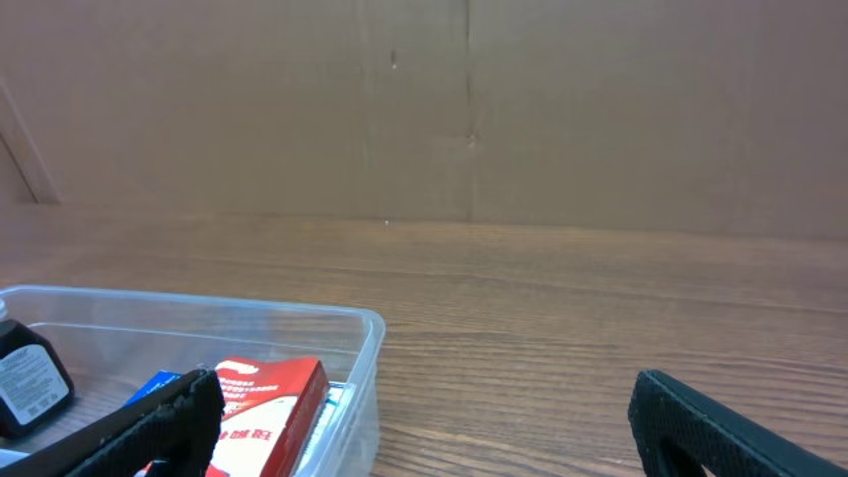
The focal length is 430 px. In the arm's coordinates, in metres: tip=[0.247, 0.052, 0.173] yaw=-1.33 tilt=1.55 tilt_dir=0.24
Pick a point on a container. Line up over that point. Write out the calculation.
Container: pixel (125, 335)
Spot straight below the gripper: below the image
Offset right in the image ≈ -0.246 m
Offset up in the image ≈ 0.201 m
Image right, in the arm's axes = (cos(yaw), sin(yaw)) = (cos(-1.33), sin(-1.33)) = (0.238, -0.971)
Image up, in the arm's axes = (-sin(yaw), cos(yaw)) = (0.971, 0.238)
Move = offset right * image right + offset up * image up = -0.246 * (0.238, -0.971) + 0.201 * (0.971, 0.238) = (0.137, 0.287) m
New position = tip + move = (0.247, 0.052) + (0.137, 0.287) = (0.384, 0.339) m
Length of the move = sqrt(0.137^2 + 0.287^2) = 0.318 m
Lined up before the move (within 0.02 m)? 0.318 >= 0.02, so no
